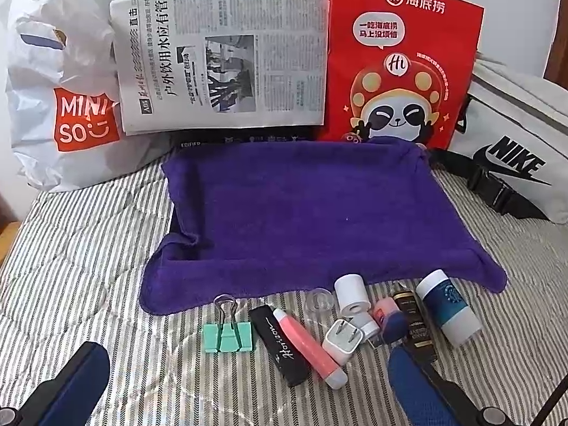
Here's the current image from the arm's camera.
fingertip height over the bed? 14.9 cm.
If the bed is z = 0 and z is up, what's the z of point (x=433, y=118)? 7.8 cm.
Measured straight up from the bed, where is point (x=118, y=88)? 15.3 cm.
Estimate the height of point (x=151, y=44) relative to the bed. 18.6 cm.
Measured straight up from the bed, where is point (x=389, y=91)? 11.5 cm.
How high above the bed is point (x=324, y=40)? 17.8 cm.
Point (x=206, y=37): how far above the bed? 18.4 cm.
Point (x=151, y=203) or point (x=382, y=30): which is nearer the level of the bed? Point (x=151, y=203).
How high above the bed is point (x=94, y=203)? 0.0 cm.
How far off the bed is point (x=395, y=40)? 19.0 cm.
